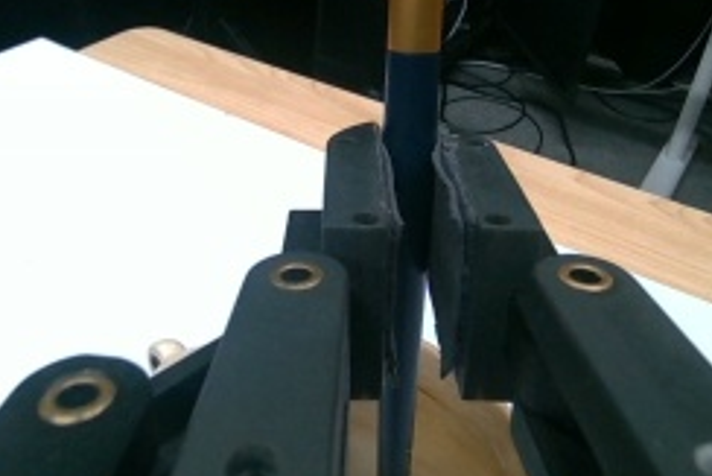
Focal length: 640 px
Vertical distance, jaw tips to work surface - 139 mm
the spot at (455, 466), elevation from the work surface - 52 mm
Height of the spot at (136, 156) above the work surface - 0 mm
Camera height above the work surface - 208 mm
